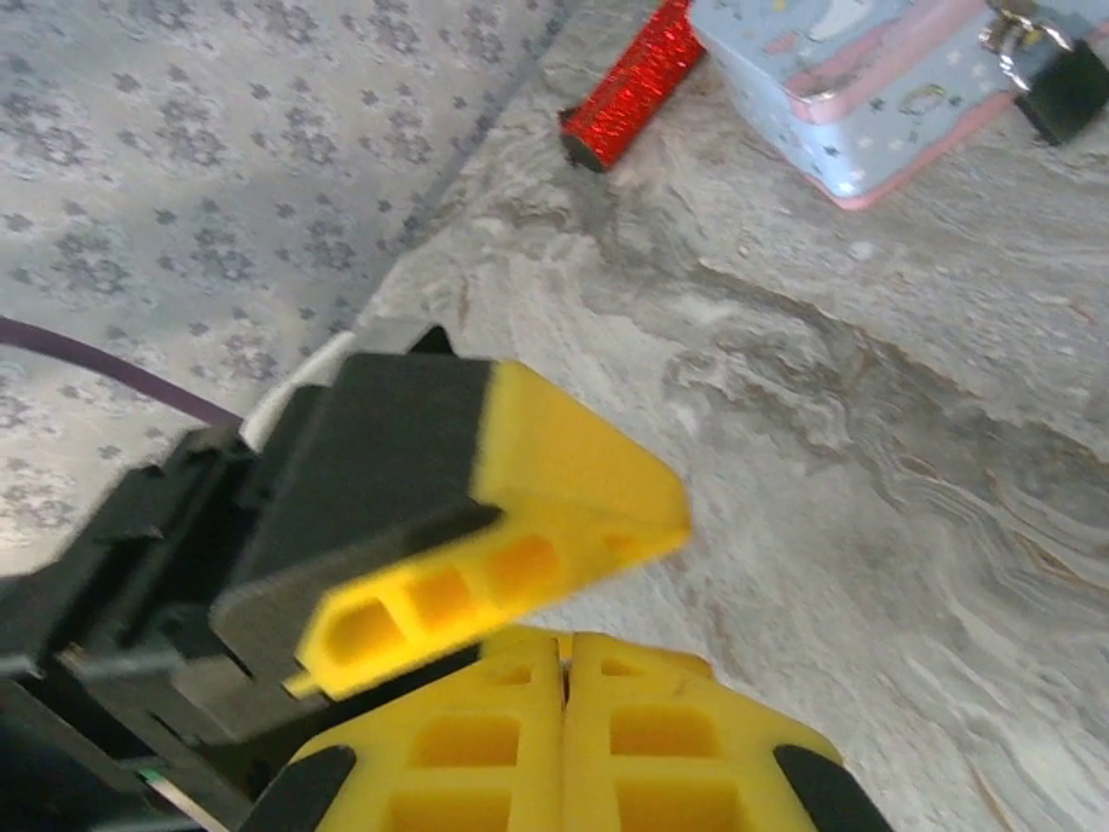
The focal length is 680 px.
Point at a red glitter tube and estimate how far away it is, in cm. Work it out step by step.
Pixel: (602, 129)
Endpoints: (614, 66), (659, 107)
Size in the image = √((659 - 614)² + (107 - 66)²) = 61 px
Real size ≈ 3.9 cm
Distance = focal length × real size / size in the image = 680 × 3.9 / 61 = 43.5 cm
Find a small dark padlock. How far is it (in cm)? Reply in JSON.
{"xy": [1064, 96], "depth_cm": 28.0}
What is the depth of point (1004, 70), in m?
0.284
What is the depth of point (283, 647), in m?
0.093
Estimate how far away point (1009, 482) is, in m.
0.245
